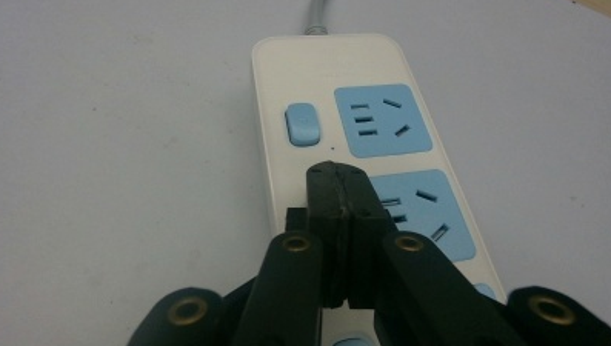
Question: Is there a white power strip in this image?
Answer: yep

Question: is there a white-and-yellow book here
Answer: nope

